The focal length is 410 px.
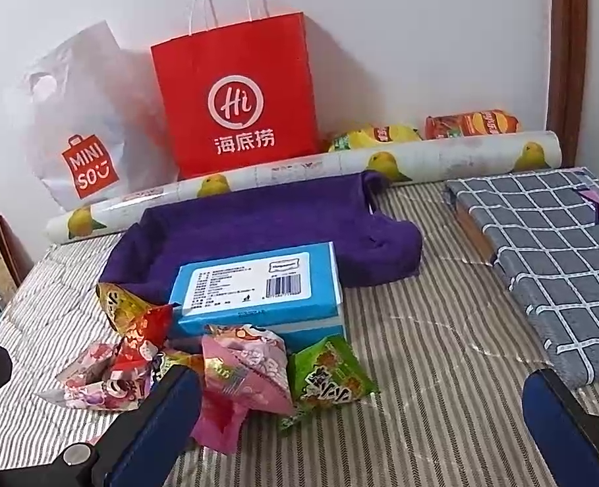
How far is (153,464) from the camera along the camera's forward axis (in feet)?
0.270

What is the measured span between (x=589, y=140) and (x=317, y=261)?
0.606 metres

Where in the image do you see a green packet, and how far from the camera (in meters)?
[332,379], 0.279 meters

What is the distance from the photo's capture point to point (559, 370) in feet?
0.832

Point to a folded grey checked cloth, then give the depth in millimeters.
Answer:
[586, 263], 338 millimeters

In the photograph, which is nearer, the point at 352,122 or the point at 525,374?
the point at 525,374

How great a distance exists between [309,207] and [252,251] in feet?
0.370

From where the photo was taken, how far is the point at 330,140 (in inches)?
26.56

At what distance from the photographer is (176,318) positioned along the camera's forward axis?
33.5 cm

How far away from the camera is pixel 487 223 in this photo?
0.403m

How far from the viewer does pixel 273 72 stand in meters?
0.553

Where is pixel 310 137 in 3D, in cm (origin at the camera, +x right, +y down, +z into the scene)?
(1.5, -16.2, 60.9)

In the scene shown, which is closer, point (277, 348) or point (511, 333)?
point (277, 348)

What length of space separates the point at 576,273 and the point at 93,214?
67.3 centimetres

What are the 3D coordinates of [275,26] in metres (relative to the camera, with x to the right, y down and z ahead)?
(-0.043, -0.305, 0.517)

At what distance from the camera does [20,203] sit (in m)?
0.793

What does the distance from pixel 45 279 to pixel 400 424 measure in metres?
0.570

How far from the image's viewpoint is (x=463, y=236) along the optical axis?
0.461 metres

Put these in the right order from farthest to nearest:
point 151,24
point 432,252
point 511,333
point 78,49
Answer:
point 151,24 > point 78,49 > point 432,252 > point 511,333
